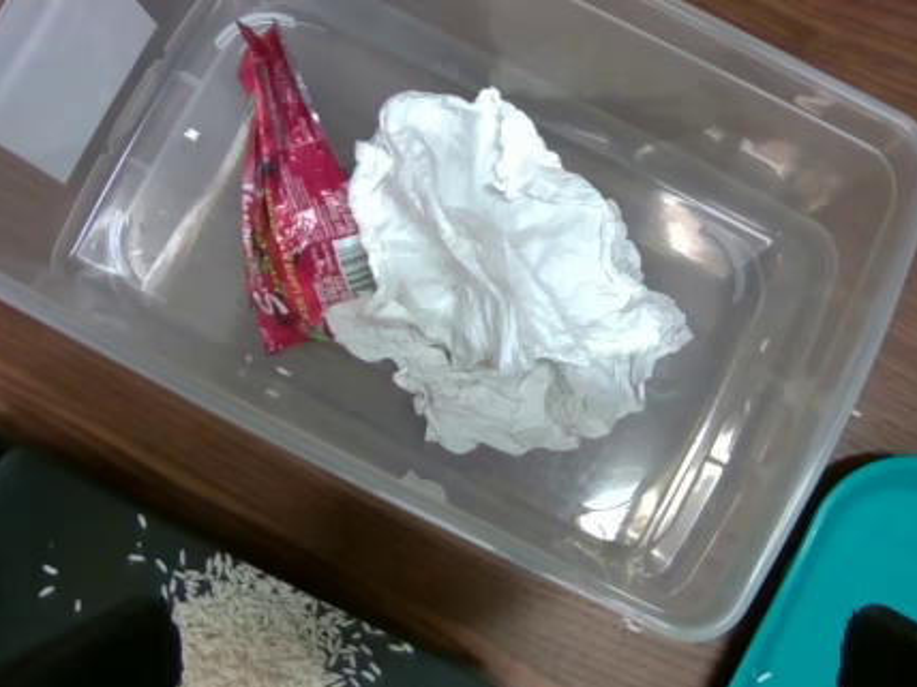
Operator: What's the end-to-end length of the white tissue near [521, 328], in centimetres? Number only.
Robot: 16.3
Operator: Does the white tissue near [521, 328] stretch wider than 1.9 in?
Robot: Yes.
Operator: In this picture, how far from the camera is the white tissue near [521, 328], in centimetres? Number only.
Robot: 28.7
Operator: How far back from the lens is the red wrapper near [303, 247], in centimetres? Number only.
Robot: 29.7
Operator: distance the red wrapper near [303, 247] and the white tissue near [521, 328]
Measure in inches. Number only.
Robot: 3.9
